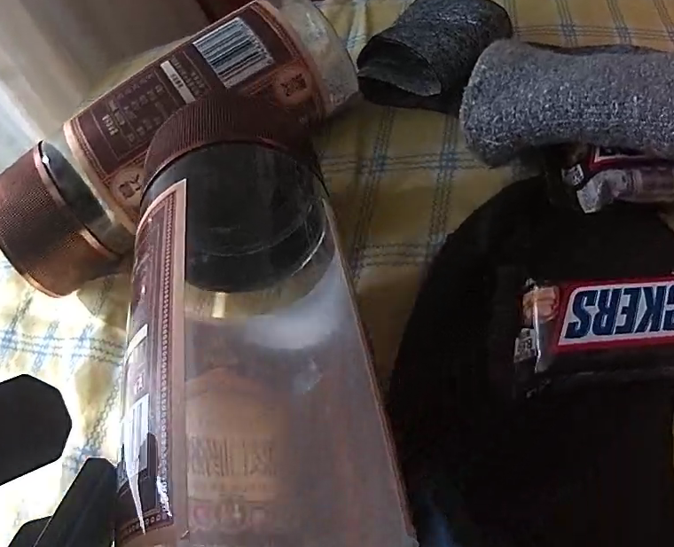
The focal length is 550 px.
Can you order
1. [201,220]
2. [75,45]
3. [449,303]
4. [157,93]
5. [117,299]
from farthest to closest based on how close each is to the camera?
[75,45]
[117,299]
[157,93]
[449,303]
[201,220]

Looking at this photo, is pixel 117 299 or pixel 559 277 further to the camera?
pixel 117 299

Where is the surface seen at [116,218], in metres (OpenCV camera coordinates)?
(-0.090, -0.024, 0.211)

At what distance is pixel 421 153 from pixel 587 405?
0.408ft

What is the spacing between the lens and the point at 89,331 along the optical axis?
22.7 centimetres

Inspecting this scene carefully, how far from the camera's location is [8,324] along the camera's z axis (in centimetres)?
25.2

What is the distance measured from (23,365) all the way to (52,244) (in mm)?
71

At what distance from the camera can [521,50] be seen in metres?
0.191

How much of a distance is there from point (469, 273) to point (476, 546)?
96 millimetres

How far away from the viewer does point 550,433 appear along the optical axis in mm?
140

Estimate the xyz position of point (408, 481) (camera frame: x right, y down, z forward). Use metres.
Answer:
(0.016, 0.044, 0.110)

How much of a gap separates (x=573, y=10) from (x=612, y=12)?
2.2 centimetres

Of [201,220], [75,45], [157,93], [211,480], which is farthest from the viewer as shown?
[75,45]

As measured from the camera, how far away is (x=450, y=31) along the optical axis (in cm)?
20.8

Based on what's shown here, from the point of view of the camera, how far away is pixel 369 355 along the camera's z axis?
125 mm

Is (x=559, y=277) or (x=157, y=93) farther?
(x=157, y=93)

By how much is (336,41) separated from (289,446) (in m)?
0.176

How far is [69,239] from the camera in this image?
0.681 ft

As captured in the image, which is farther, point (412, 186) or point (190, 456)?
point (412, 186)

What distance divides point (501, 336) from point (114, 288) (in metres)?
0.172

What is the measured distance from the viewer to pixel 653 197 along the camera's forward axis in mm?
154

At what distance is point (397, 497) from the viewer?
0.101 metres

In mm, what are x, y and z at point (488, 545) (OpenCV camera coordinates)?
(29, 48, 88)
